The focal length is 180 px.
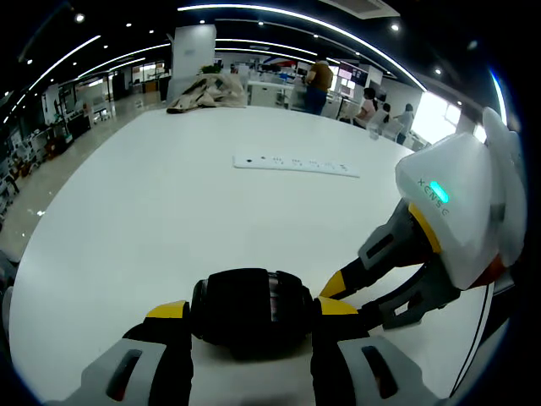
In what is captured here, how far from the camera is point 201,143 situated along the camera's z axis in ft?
1.295

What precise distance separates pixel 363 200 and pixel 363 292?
19.7cm

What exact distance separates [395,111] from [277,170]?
4847 millimetres

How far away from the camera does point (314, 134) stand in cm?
55.8

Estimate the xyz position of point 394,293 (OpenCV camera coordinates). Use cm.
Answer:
(9.9, 5.9, 9.5)

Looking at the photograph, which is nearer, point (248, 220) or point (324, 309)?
point (324, 309)

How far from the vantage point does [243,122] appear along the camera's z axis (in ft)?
1.788

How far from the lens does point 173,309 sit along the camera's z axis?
0.273 ft

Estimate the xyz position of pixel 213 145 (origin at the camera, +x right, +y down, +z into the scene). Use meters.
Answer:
(-0.107, -0.158, 0.387)

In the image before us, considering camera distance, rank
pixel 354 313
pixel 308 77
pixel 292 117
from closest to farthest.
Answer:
pixel 354 313
pixel 292 117
pixel 308 77

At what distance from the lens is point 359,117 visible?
2.255m

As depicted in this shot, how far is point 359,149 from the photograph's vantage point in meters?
0.548

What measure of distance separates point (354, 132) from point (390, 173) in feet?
1.329

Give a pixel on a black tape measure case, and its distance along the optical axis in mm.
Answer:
(251, 307), 81 mm

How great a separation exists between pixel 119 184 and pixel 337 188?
1.386 feet

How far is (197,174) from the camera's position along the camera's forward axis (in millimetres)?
300

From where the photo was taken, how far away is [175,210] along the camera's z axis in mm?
236

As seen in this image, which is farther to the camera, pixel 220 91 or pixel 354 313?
pixel 220 91
